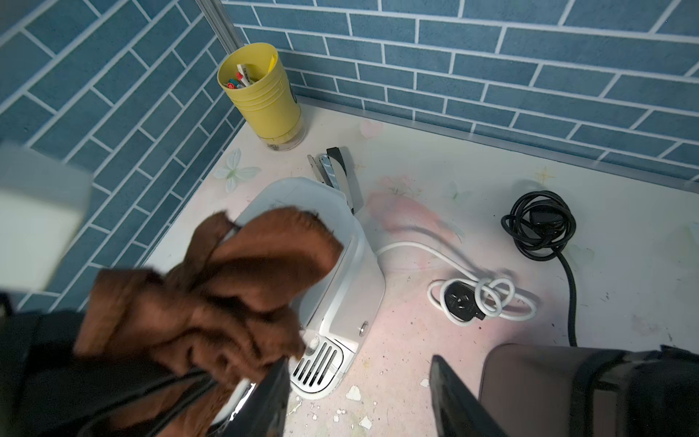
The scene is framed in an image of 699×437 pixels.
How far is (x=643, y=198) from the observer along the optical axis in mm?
387

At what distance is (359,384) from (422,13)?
0.523m

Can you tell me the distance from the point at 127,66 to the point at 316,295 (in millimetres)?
549

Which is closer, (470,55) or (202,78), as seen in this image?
(470,55)

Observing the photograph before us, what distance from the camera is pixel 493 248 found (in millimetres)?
397

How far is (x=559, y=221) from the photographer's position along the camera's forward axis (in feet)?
1.152

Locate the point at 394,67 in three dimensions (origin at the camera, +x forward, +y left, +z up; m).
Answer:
(0.467, -0.079, 0.282)

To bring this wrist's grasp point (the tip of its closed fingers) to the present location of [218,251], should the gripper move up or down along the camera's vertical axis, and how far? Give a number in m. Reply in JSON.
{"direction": "up", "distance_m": 0.039}

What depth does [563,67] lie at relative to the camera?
352 millimetres

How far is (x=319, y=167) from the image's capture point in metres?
0.507

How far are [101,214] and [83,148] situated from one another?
0.115 m

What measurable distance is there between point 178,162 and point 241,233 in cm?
57.2

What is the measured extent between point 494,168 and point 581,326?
260 millimetres

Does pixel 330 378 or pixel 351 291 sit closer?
pixel 351 291

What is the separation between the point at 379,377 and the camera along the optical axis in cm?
35.3

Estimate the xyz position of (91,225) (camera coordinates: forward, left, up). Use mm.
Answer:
(459, 490, 3)

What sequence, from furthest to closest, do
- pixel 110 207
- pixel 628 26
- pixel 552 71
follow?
pixel 110 207 → pixel 552 71 → pixel 628 26

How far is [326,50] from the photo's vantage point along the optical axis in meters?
0.501

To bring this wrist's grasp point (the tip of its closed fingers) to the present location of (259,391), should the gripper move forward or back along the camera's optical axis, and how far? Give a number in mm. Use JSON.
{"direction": "back", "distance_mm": 19}

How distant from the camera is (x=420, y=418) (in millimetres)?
326

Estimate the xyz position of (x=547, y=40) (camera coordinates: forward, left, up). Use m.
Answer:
(0.335, -0.266, 0.237)

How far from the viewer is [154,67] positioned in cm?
46.9

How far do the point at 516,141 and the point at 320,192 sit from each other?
461mm

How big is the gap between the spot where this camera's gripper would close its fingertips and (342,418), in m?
0.316

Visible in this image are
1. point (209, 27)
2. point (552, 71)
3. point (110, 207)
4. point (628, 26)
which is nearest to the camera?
point (628, 26)

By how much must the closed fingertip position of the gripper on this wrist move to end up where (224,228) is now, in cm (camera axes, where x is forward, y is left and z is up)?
(3.0, 6.6, 5.0)

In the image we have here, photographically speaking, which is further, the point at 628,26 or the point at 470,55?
the point at 470,55
